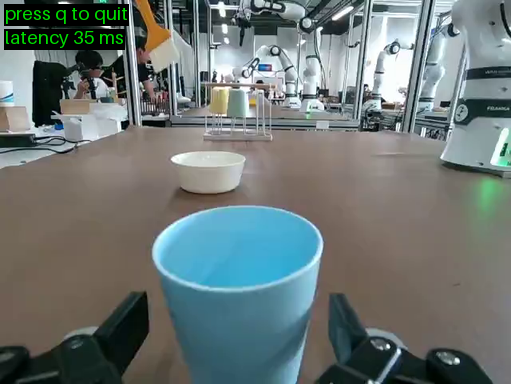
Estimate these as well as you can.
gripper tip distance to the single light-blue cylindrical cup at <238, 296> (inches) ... 1.8
